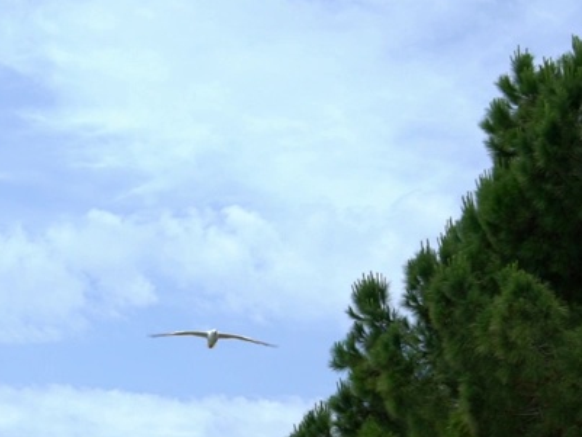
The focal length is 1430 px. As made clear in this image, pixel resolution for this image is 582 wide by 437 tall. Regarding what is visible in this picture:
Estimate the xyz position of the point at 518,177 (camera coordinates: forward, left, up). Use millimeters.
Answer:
(15909, -2524, 450)

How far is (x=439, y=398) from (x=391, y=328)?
1.05 meters

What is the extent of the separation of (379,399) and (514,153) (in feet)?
11.4

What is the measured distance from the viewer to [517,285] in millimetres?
13701

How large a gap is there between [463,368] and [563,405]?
1.17m

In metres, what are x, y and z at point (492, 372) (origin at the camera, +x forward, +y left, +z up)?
(14.51, -2.04, -1.56)

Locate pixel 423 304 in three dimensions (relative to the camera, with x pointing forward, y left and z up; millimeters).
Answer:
(17056, -1572, -1019)

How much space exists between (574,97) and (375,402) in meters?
4.72

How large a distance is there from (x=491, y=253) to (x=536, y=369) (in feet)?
8.04

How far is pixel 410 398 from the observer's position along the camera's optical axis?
1599 cm

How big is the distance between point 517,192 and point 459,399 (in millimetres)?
2463

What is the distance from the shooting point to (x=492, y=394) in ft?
48.4

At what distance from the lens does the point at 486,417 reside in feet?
49.0

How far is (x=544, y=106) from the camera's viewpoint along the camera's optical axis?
16036mm

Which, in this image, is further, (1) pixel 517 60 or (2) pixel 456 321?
(1) pixel 517 60

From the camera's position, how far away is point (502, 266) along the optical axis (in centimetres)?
1597

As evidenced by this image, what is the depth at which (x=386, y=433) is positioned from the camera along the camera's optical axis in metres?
16.9

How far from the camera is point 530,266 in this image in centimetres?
1606

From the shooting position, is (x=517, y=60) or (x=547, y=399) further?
(x=517, y=60)

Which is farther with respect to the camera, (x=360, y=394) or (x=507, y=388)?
(x=360, y=394)

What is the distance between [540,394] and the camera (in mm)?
14287
